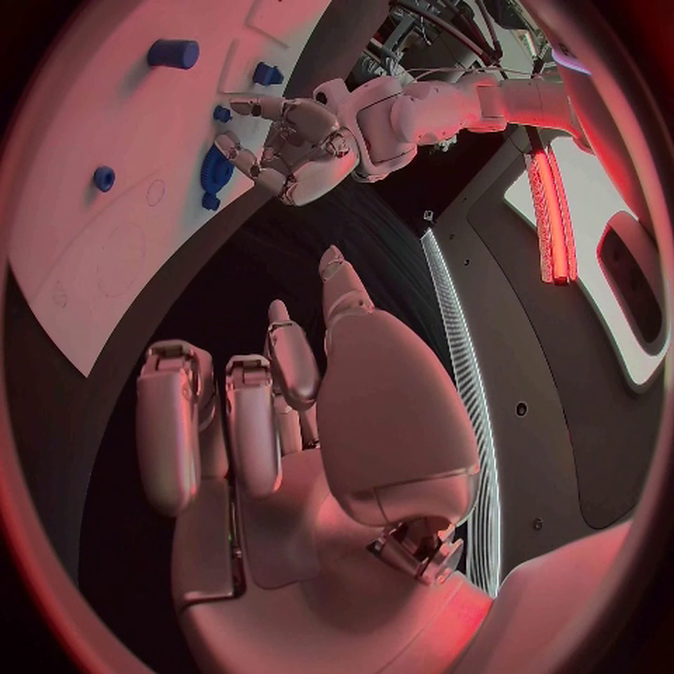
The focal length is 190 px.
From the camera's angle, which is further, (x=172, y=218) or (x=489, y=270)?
(x=489, y=270)

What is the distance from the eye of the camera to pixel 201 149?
146mm

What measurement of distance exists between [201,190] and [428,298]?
220.5 cm

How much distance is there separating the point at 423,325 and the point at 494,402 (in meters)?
0.847

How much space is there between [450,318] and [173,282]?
2.365 meters

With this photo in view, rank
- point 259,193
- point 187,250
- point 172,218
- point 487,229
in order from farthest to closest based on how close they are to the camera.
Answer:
point 487,229
point 259,193
point 187,250
point 172,218

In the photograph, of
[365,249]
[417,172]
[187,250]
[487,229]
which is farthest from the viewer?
[417,172]

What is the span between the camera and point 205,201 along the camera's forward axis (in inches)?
8.04

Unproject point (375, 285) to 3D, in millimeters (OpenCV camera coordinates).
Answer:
(302, -280, 1271)

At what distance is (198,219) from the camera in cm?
21.8

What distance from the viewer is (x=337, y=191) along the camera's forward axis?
1.526 metres

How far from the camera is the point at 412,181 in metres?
2.424

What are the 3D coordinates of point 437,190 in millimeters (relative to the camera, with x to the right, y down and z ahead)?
(1754, -1948, 2496)

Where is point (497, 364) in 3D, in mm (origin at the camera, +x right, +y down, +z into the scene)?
(1478, 201, 1293)

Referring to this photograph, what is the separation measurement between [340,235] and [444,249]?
1984 mm

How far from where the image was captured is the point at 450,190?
249.3 cm

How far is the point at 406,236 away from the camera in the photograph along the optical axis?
7.785 ft

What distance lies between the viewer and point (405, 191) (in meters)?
2.491

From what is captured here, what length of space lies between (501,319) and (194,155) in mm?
2185

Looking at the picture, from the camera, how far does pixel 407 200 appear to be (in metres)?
2.564

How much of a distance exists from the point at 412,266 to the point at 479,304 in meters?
0.834

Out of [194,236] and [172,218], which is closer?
[172,218]

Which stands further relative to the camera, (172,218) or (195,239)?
(195,239)
